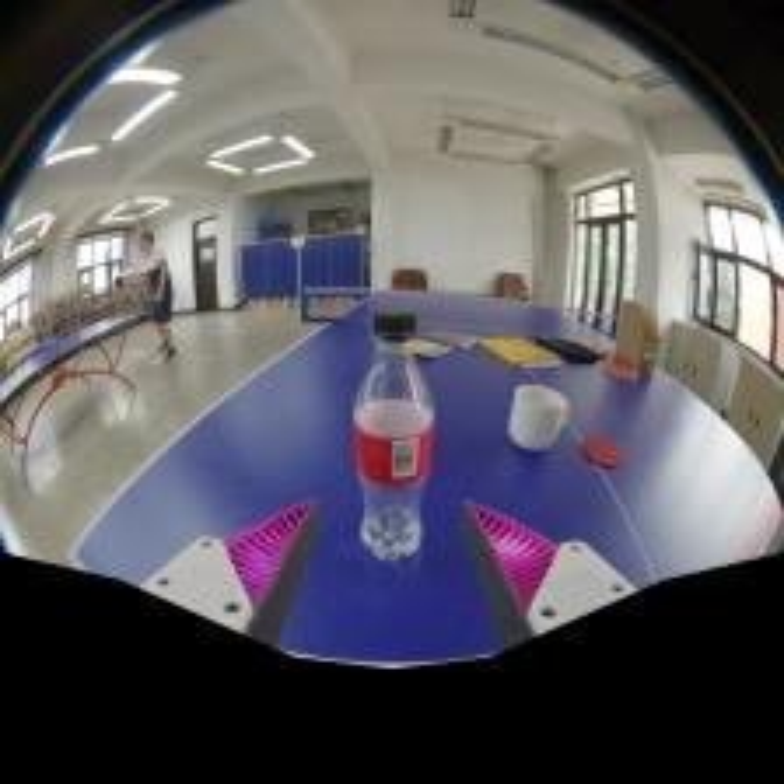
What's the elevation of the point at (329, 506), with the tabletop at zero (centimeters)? Around 0.0 centimeters.
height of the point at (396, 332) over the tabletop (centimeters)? Around 23.6 centimeters.
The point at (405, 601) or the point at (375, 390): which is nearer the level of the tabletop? The point at (405, 601).
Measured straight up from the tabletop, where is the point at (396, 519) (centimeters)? Around 6.9 centimeters.
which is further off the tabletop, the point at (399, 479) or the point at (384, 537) The point at (399, 479).
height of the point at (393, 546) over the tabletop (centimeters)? Around 2.9 centimeters.
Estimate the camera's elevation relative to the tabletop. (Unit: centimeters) Around 28.4 centimeters.
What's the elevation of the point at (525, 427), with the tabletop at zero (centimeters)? Around 4.9 centimeters.
